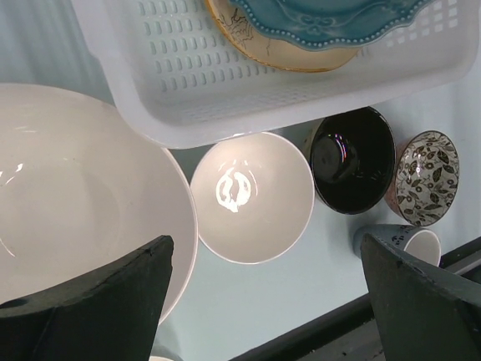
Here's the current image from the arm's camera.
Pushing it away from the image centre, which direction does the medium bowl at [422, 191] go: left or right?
right
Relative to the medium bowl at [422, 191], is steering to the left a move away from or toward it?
away from
